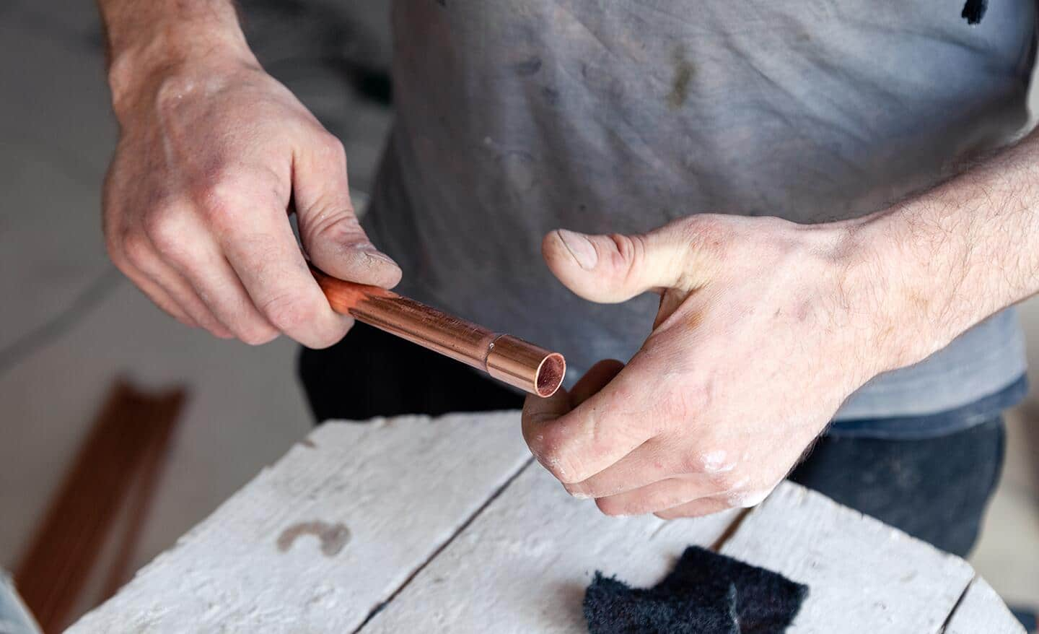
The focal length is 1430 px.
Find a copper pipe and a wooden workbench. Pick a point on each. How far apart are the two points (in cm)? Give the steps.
Copper pipe: at (448, 336), depth ≈ 62.3 cm
Wooden workbench: at (507, 551), depth ≈ 67.5 cm
Gap across the image ≈ 10.5 cm
Depth gap = 67.5 - 62.3 = 5.2 cm
Straight-line distance = √(gap across the image² + depth gap²) = √(10.5² + 5.2²) = 11.7 cm
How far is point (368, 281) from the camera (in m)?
0.666
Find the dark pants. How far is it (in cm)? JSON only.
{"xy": [835, 463], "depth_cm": 81.9}
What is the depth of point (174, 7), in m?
0.745
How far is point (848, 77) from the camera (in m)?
0.724
